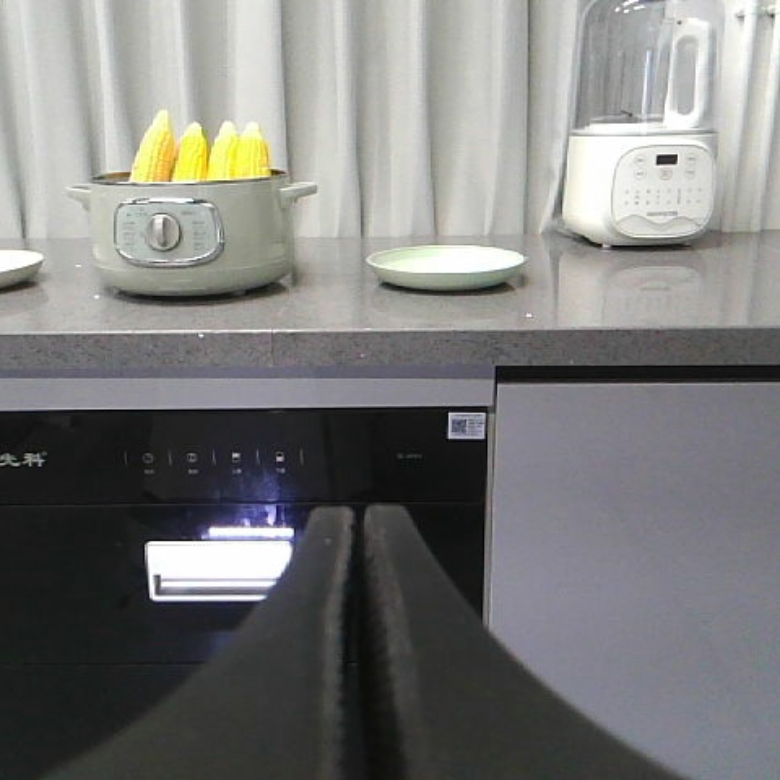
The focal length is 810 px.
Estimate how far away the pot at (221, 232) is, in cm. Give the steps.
Actual span: about 23.1 cm
Endpoints: (92, 234), (292, 232)
Apparent span = sqrt((292 - 92)^2 + (234 - 232)^2) = 200 px
Distance from the camera = focal length * actual span / apparent span = 810 * 23.1 / 200 = 93.6 cm
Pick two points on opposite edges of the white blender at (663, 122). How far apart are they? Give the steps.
Actual span: about 21.8 cm
Endpoints: (574, 119), (713, 124)
Apparent span = sqrt((713 - 574)^2 + (124 - 119)^2) = 139 px
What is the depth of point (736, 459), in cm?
84.5
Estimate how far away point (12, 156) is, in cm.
141.7
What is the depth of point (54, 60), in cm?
135.1
